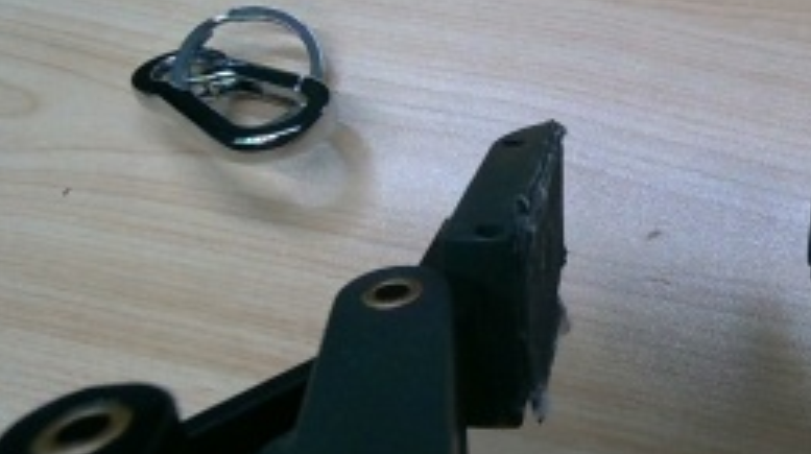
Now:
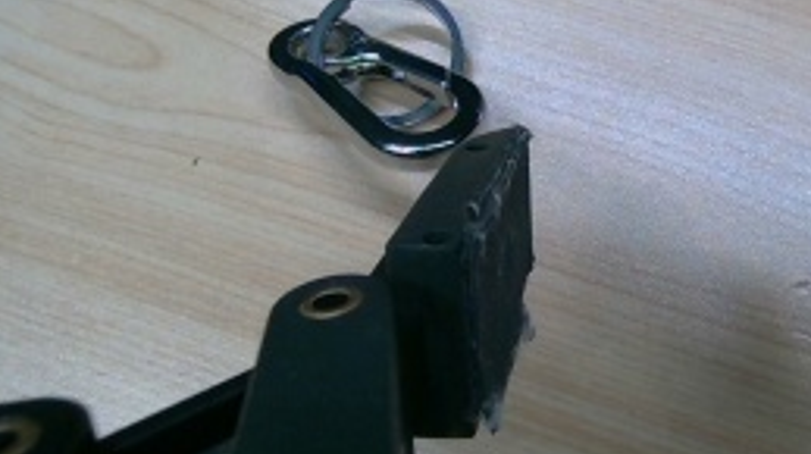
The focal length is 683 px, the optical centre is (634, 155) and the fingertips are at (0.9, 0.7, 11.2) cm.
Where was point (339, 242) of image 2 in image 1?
[203, 248]
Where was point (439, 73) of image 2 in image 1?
[294, 80]
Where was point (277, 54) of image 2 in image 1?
[139, 81]
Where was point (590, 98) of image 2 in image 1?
[445, 92]
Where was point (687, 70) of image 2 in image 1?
[536, 57]
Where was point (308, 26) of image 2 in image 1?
[172, 56]
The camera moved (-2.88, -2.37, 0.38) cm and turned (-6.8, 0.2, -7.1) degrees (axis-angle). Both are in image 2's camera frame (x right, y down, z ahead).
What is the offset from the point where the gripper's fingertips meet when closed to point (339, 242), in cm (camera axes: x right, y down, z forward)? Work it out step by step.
Same point in image 1: (203, 248)
Lens distortion: small
With the camera's turn undone = (203, 248) rotated by (6.8, -0.2, 7.1) degrees = (198, 113)
Shift in x = 198 - 339 = -141 px
Pixels from centre = 198 - 634 = -436 px
Depth = (focal length * move right - pixels from centre * move ahead) / shift = (683 * (-2.88) - (-436) * 0.38) / (-141) = (-1967.04 - (-165.68)) / (-141) = -1801.36 / (-141) = 12.8 cm
Right of the camera = (x - centre x) * depth / focal length = (339 - 634) * 12.8 / 683 = -5.5 cm
Down from the camera = (y - centre y) * depth / focal length = (242 - 155) * 12.8 / 683 = 1.6 cm
Offset = (right, down, depth) - fingertips = (-5.5, 1.6, 12.8) - (0.9, 0.7, 11.2) = (-6.4, 0.9, 1.6) cm
Between the fingers? no
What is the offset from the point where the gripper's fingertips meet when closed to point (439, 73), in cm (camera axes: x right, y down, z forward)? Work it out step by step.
Same point in image 1: (294, 80)
Lens distortion: small
With the camera's turn undone = (294, 80) rotated by (6.8, -0.2, 7.1) degrees = (300, -47)
Shift in x = 300 - 439 = -139 px
Pixels from centre = 300 - 634 = -334 px
Depth = (focal length * move right - pixels from centre * move ahead) / shift = (683 * (-2.88) - (-334) * 0.38) / (-139) = (-1967.04 - (-126.92)) / (-139) = -1840.12 / (-139) = 13.2 cm
Right of the camera = (x - centre x) * depth / focal length = (439 - 634) * 13.2 / 683 = -3.8 cm
Down from the camera = (y - centre y) * depth / focal length = (73 - 155) * 13.2 / 683 = -1.6 cm
Offset = (right, down, depth) - fingertips = (-3.8, -1.6, 13.2) - (0.9, 0.7, 11.2) = (-4.7, -2.3, 2.0) cm
Between the fingers? no
